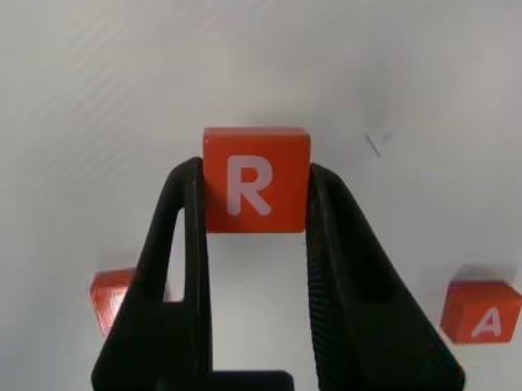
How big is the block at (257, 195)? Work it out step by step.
Real size ≈ 3.2 cm
Endpoints: (257, 128), (257, 232)
Apparent size = 232 - 128 = 104 px
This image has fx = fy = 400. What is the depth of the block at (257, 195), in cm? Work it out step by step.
Distance from the camera = focal length × real size / apparent size = 400 × 3.2 / 104 = 12.3 cm
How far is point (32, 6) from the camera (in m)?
0.16
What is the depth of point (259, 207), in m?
0.12
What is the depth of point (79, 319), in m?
0.21
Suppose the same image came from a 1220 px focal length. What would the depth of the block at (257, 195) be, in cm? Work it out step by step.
Distance from the camera = focal length × real size / apparent size = 1220 × 3.2 / 104 = 37.5 cm
